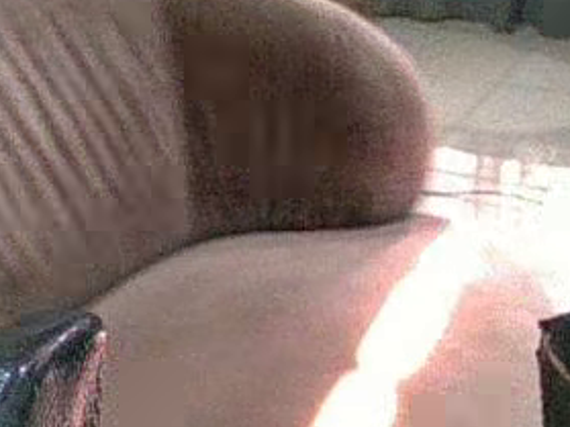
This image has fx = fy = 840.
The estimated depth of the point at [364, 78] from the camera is 98.2 cm.
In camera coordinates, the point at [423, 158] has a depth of 103.6 cm.
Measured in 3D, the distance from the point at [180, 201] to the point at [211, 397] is 32.0 cm.
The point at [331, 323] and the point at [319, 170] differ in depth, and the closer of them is the point at [331, 323].
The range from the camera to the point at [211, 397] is 72.2 cm.
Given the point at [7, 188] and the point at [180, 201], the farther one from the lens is the point at [180, 201].
